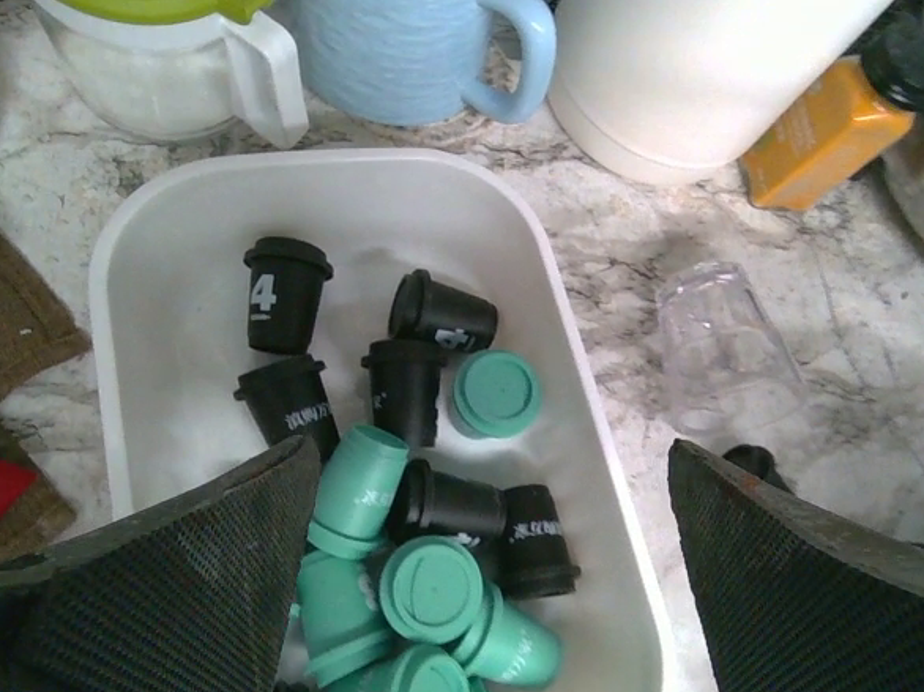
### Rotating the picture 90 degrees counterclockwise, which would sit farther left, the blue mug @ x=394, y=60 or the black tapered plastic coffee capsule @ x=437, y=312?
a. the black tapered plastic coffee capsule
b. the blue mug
b.

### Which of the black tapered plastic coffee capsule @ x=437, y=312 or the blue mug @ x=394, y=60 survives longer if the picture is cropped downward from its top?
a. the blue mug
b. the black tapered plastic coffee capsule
b.

